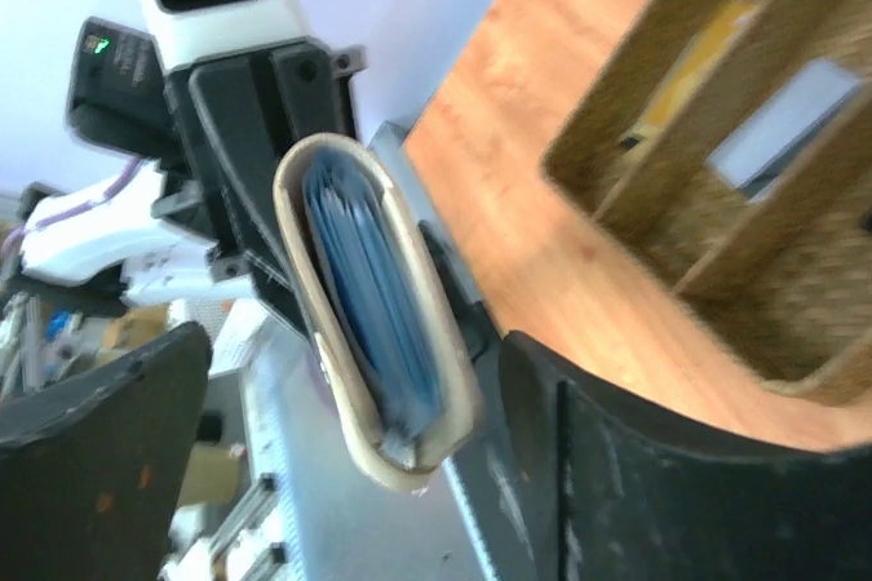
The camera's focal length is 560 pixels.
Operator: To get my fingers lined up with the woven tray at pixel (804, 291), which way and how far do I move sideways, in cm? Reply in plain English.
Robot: Best guess: 26.6 cm right.
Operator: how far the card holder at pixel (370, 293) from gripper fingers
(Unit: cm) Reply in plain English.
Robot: Around 1.7 cm, I'd say.
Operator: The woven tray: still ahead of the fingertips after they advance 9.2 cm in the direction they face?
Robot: Yes.
